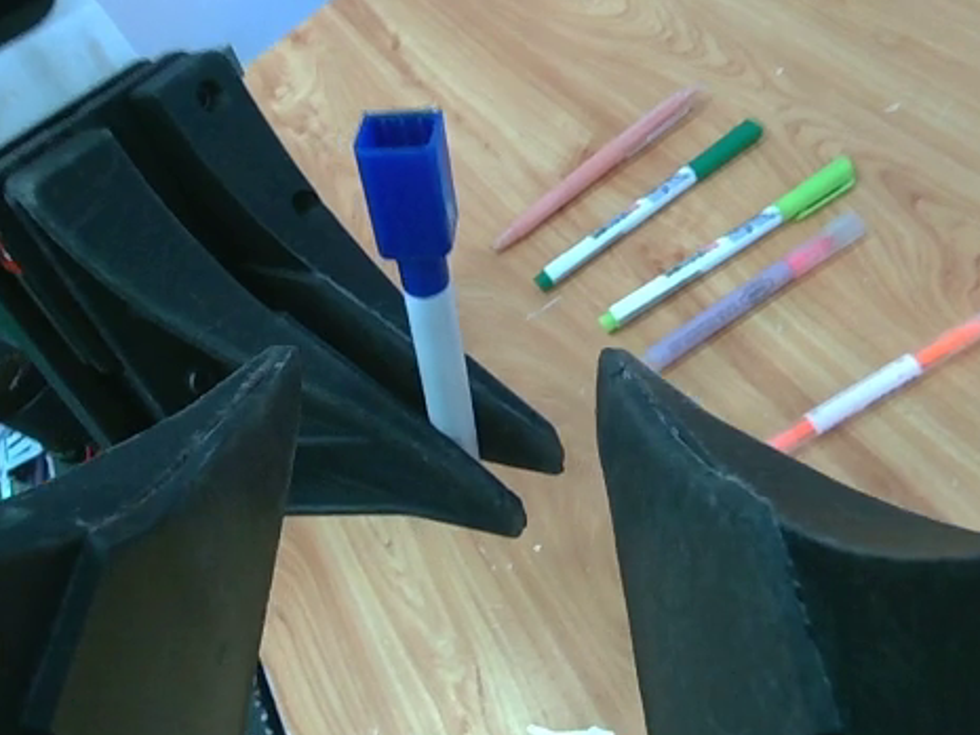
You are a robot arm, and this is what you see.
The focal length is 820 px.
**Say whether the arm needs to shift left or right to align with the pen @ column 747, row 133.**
Right.

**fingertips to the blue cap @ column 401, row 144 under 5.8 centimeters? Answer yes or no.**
Yes.

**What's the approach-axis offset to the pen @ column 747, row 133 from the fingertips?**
24.0 centimeters.

